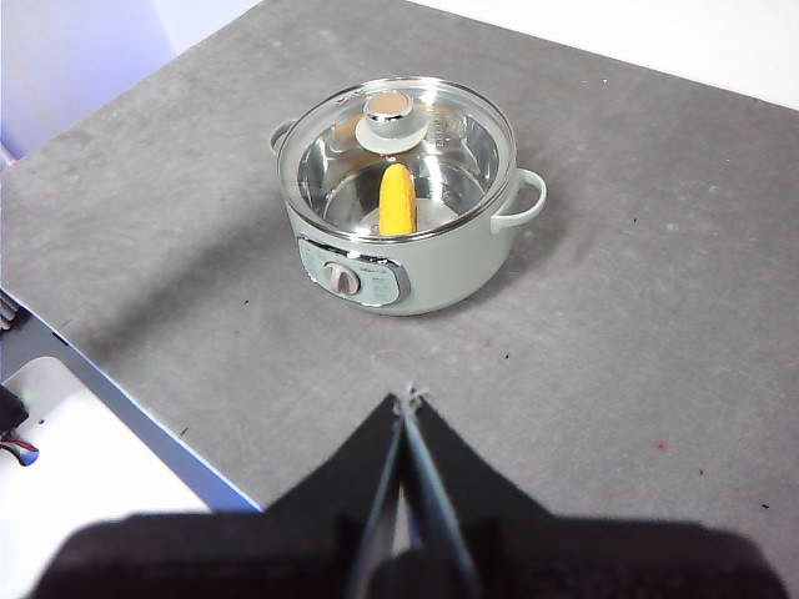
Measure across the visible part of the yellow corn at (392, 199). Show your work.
Real size ≈ 3.8 cm
Edges: (380, 199), (415, 199)
Apparent size = 415 - 380 = 35 px
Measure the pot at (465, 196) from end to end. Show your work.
Real size ≈ 23.9 cm
Edges: (300, 252), (510, 132)
Apparent size = √((510 - 300)² + (252 - 132)²) = 242 px
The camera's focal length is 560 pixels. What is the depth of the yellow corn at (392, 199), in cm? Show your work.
Depth = focal length × real size / apparent size = 560 × 3.8 / 35 = 60.8 cm
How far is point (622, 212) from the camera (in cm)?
66.1
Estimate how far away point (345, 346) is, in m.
0.593
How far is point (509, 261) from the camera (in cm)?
63.8
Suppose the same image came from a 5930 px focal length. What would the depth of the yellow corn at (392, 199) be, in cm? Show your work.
Depth = focal length × real size / apparent size = 5930 × 3.8 / 35 = 643.8 cm
